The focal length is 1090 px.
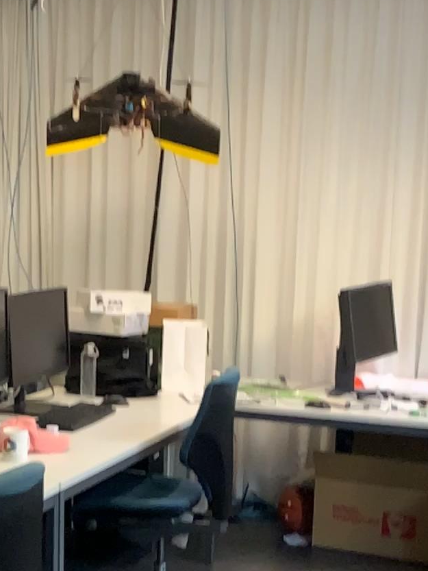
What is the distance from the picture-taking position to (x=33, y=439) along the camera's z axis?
12.1 feet

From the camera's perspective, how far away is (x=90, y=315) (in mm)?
4920

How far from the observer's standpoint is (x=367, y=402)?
4731 mm

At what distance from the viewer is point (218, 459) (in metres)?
4.33
